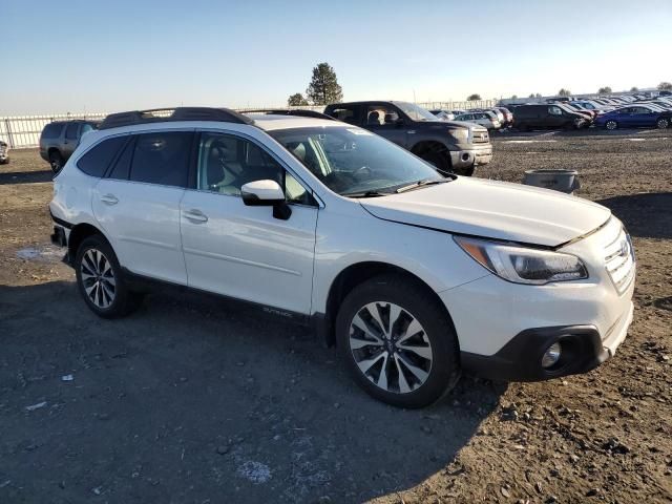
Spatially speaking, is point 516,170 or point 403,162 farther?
point 516,170

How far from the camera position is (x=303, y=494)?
2.86 meters

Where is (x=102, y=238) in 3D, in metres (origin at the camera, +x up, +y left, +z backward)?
(0.12, 2.12, -5.23)

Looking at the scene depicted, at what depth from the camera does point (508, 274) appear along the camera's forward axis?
303cm

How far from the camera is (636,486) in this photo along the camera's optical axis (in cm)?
280

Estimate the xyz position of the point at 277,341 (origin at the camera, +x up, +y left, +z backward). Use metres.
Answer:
(-0.74, 0.48, -4.72)

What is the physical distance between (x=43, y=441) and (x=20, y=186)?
49.0ft

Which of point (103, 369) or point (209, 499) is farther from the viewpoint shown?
point (103, 369)

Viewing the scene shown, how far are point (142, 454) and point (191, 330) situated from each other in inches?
74.1

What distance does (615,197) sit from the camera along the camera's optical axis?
10203 millimetres

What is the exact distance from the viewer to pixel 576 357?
3115 millimetres

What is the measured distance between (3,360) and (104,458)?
6.24 feet

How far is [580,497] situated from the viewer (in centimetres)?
275

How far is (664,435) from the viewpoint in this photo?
3.20 metres

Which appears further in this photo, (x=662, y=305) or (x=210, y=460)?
(x=662, y=305)

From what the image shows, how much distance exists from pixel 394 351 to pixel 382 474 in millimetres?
762

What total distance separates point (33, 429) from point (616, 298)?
3.54m

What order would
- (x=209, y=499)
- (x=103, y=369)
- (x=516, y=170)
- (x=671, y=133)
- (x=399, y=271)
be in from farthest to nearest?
(x=671, y=133) > (x=516, y=170) > (x=103, y=369) > (x=399, y=271) > (x=209, y=499)

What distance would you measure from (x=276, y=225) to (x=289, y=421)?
50.1 inches

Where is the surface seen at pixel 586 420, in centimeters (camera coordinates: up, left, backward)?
(-99, -147, -338)

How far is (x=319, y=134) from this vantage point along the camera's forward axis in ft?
14.8

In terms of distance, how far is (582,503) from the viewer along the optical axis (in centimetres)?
270

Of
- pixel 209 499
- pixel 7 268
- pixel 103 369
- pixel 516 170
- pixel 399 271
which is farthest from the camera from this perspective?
pixel 516 170
